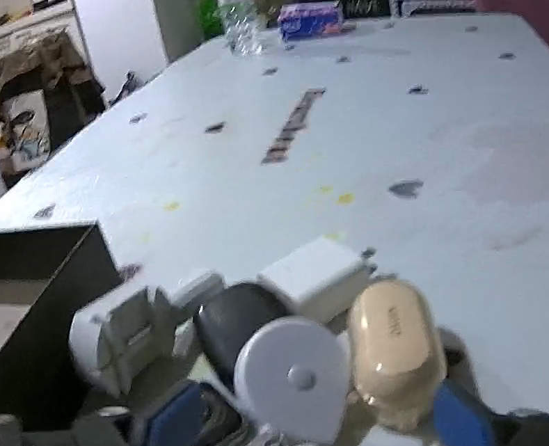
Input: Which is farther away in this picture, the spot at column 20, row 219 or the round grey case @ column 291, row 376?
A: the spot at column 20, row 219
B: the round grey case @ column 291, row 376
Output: A
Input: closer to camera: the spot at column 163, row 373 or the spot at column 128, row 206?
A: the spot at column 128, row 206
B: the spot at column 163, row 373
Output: B
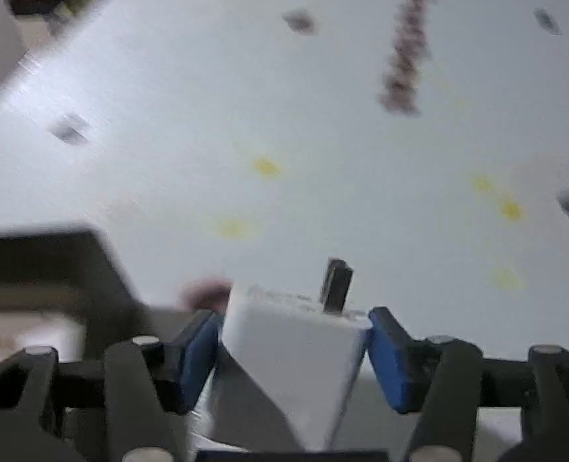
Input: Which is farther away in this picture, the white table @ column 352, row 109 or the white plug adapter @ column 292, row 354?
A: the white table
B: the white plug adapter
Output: A
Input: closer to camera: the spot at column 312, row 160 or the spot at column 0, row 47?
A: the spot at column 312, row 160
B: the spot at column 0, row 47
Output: A
